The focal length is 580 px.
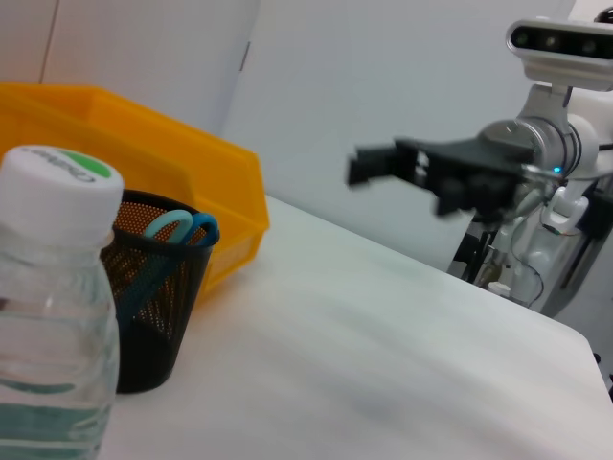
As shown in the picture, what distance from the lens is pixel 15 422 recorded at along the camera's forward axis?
16.6 cm

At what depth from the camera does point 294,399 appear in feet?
1.363

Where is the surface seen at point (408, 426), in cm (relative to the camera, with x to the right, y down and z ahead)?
(8.0, 14.3, 43.3)

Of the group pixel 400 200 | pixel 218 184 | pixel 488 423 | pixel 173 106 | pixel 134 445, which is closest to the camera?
pixel 134 445

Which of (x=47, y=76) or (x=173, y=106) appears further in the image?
(x=173, y=106)

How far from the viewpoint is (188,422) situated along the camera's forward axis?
35.5cm

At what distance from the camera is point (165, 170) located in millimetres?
429

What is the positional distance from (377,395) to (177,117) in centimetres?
47.9

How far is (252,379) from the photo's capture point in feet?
1.375

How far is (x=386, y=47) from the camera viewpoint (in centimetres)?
81.4

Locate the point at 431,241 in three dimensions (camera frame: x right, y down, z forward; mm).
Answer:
(194, 14, 857)

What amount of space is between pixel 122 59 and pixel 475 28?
1.497ft

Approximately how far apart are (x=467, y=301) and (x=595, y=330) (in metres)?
1.411

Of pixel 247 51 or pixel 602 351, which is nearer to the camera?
pixel 247 51

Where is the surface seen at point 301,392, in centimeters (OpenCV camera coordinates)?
(0.1, 11.7, 42.6)

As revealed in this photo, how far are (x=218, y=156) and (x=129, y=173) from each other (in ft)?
0.412

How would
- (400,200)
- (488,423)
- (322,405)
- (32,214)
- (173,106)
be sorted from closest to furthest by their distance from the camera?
(32,214) < (322,405) < (488,423) < (173,106) < (400,200)

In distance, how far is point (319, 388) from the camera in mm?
439

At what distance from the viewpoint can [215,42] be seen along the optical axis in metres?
0.783

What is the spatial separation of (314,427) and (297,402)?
2.5 centimetres

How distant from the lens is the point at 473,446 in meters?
0.440

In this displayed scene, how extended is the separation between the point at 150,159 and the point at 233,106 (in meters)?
0.495

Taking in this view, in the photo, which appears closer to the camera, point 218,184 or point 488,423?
point 488,423
